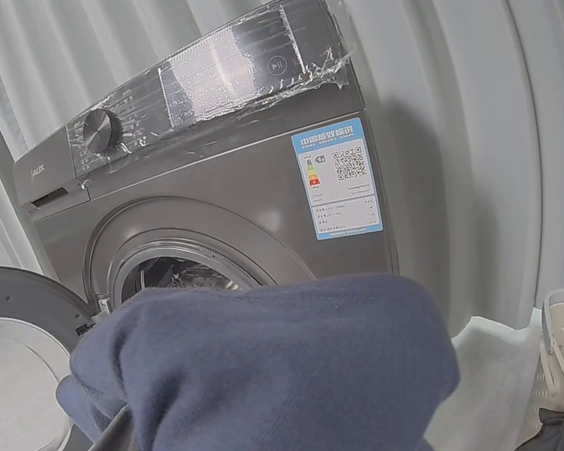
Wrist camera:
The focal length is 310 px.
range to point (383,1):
0.696 metres
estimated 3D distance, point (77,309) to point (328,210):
0.450 metres
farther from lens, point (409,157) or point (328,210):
point (409,157)
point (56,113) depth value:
0.986 metres
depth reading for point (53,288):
0.428 metres
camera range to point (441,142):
0.777 metres
